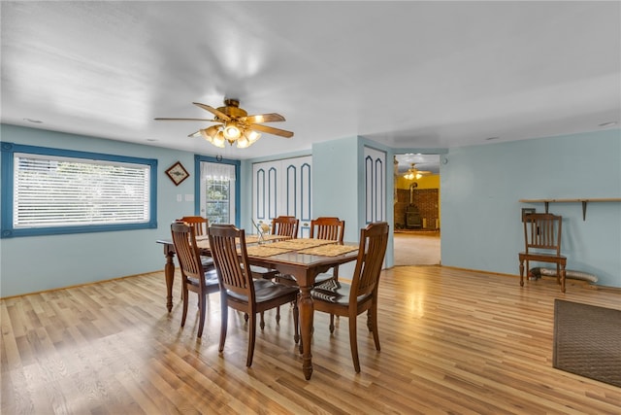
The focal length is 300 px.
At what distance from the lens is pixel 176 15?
5.24 feet

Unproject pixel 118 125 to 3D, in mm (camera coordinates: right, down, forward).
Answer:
(-2450, -1042, 3791)

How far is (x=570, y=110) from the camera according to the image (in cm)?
323

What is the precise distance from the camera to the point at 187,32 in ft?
5.76

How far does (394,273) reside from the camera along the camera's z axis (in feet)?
16.0

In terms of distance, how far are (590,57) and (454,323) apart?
2367mm

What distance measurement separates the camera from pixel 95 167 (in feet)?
14.7

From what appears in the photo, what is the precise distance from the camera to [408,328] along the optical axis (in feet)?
8.92

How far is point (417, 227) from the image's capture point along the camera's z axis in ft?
40.4

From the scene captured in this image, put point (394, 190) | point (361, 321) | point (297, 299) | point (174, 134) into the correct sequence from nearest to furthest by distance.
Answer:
point (297, 299), point (361, 321), point (174, 134), point (394, 190)

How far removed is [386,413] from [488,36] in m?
2.29

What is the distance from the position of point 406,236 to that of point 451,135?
670cm

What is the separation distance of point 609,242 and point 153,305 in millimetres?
5991

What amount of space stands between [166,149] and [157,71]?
3287mm

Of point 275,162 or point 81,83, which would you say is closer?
point 81,83

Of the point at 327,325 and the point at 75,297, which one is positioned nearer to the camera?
the point at 327,325

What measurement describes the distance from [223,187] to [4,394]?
15.5ft

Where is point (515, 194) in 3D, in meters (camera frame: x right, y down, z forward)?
(3.28, -0.20, 4.74)

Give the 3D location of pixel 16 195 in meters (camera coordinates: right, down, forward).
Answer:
(-3.76, -0.15, 3.79)

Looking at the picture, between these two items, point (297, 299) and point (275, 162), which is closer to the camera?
point (297, 299)

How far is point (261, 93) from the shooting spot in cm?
270

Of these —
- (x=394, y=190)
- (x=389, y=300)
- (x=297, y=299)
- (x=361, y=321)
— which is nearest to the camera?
(x=297, y=299)

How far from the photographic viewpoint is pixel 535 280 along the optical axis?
439cm
